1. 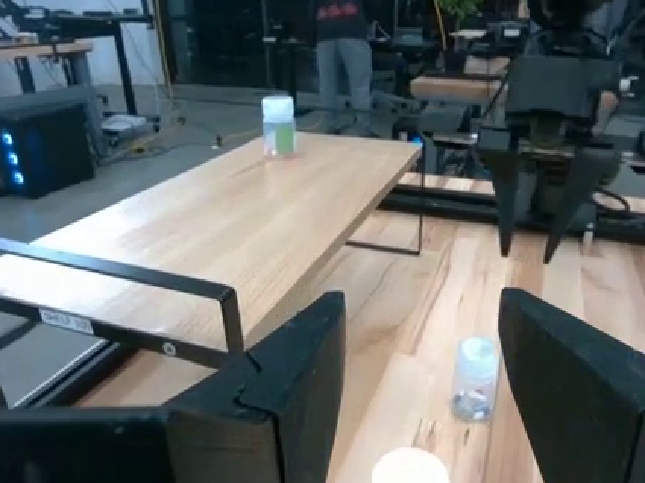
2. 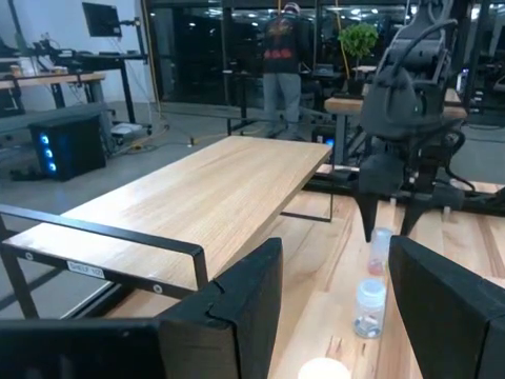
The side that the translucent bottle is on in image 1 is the right.
